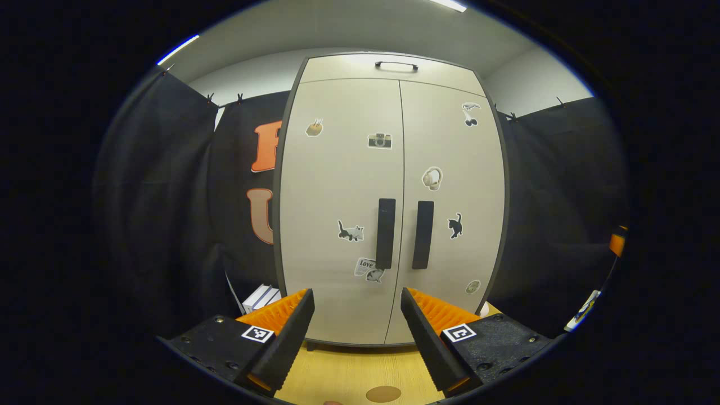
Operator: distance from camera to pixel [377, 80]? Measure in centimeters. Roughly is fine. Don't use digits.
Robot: thirty-five centimetres
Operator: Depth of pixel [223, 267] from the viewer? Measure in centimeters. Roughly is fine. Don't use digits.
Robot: seventy-five centimetres
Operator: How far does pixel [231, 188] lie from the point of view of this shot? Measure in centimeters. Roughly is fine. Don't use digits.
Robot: eighty centimetres
